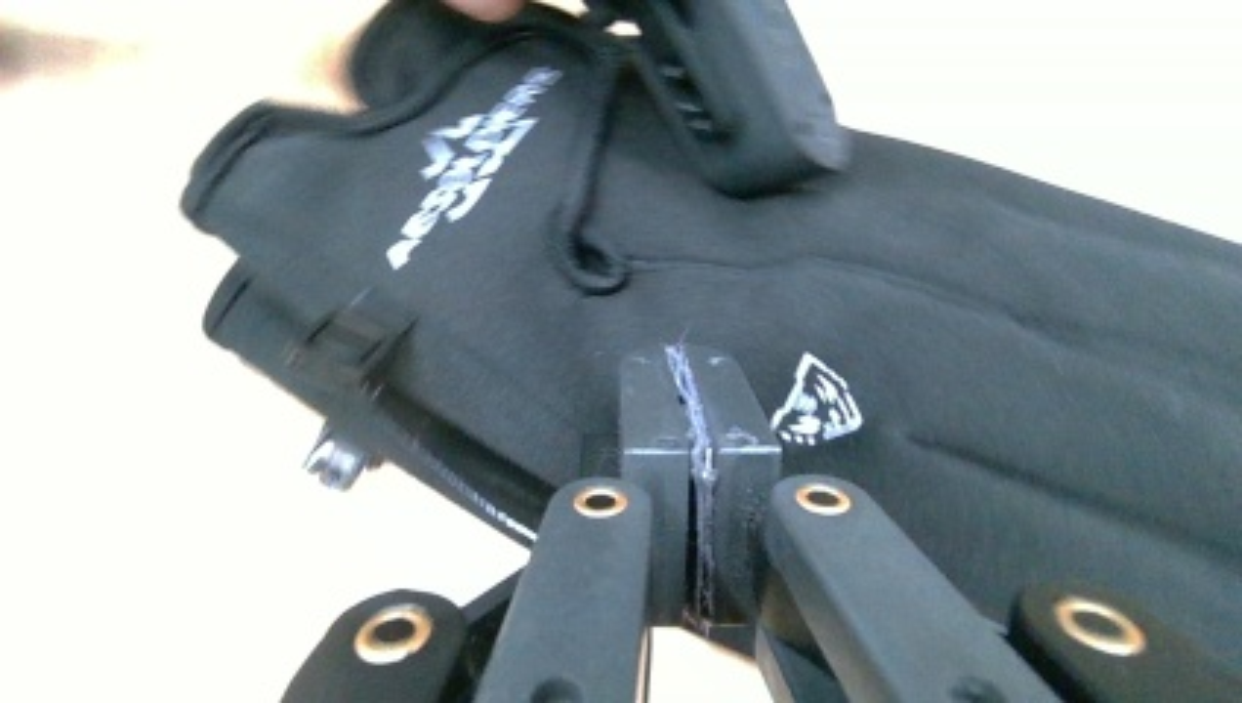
Would someone who claims the glove lies left of the image centre be mistaken?
yes
Counting pixel columns from the left edge, does the glove come after the middle column?
yes
